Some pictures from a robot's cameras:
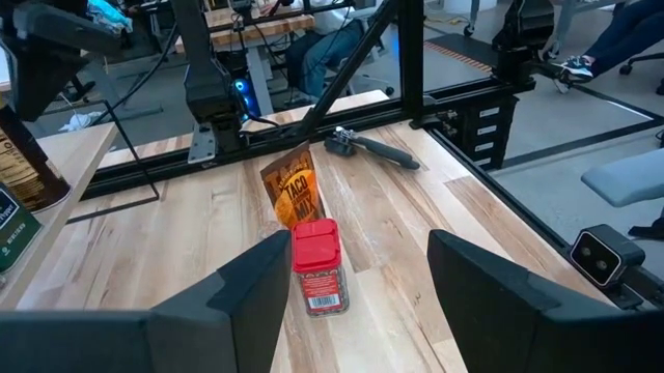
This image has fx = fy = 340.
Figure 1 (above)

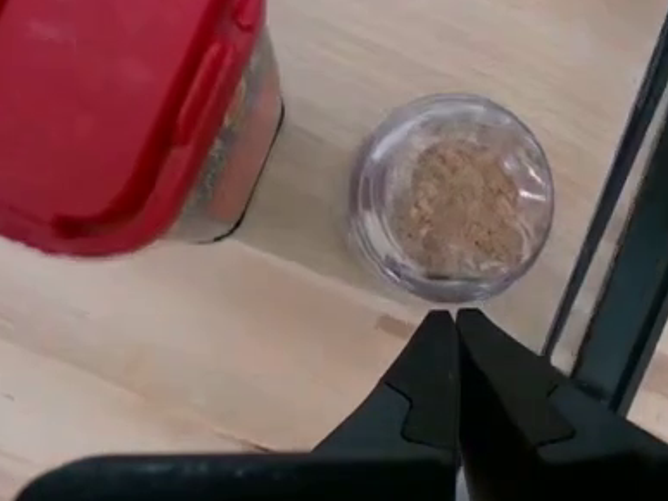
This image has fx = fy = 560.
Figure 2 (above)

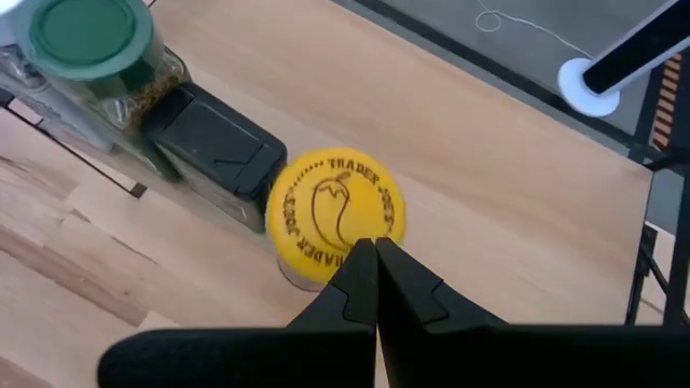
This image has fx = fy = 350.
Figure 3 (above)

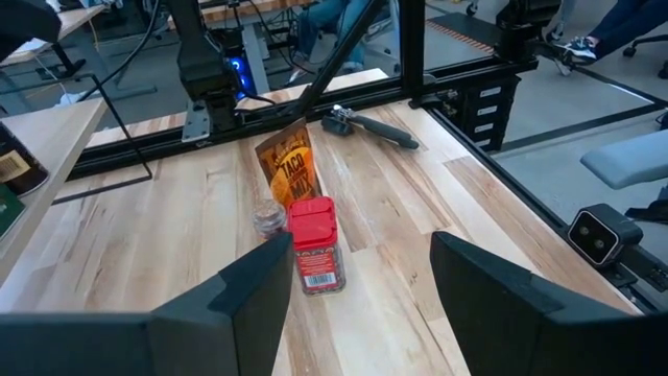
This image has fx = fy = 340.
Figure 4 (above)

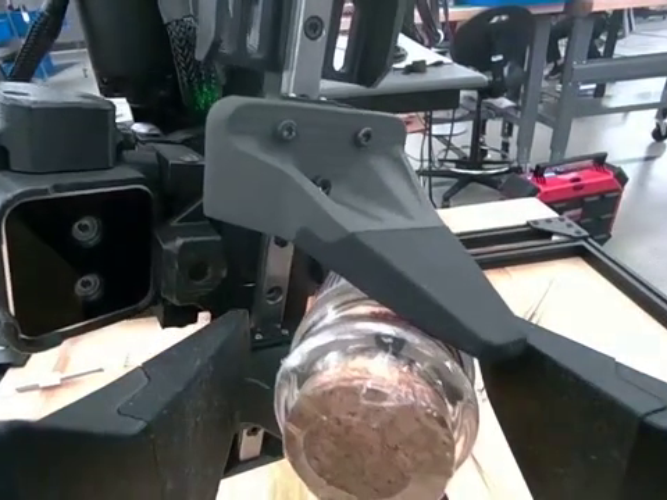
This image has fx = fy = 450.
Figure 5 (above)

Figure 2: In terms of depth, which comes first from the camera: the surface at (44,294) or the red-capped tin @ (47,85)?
the red-capped tin @ (47,85)
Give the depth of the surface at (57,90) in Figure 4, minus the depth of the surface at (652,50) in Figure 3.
2070 mm
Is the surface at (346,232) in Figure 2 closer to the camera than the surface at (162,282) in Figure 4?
yes
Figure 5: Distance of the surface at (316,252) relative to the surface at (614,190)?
around 2216 mm
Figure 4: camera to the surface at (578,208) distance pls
around 1422 mm
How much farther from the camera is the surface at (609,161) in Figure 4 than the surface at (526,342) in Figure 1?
558 mm
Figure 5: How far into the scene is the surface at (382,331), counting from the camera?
around 88 mm
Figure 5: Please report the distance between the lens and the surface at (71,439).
around 41 mm
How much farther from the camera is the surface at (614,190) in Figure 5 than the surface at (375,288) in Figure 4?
1589 mm
